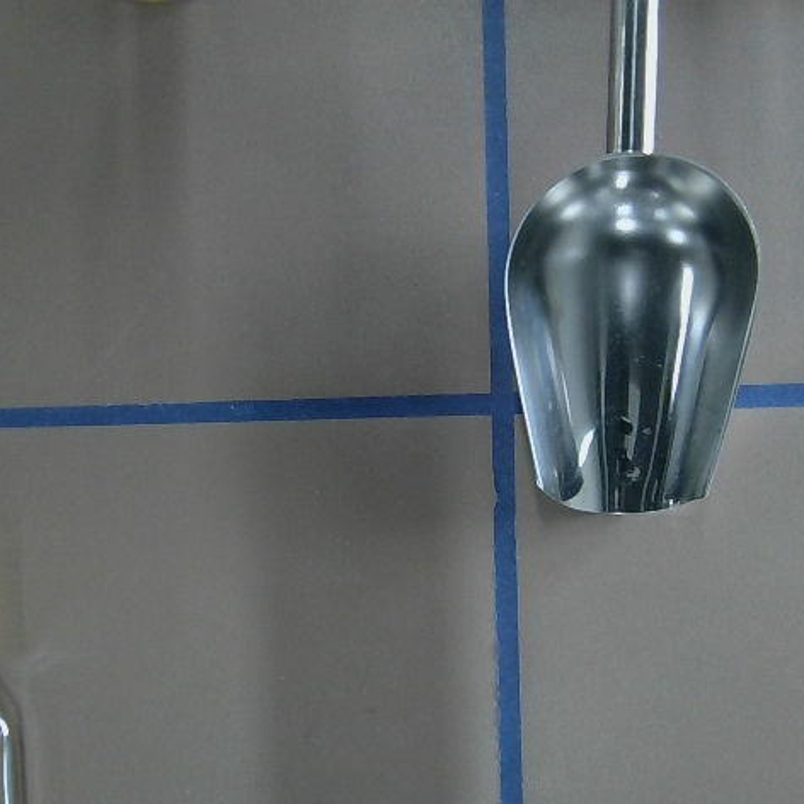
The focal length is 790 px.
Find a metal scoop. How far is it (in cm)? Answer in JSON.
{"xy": [632, 333], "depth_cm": 31.5}
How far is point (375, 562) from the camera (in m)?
0.363
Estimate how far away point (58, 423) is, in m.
0.387
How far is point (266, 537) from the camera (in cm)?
37.1
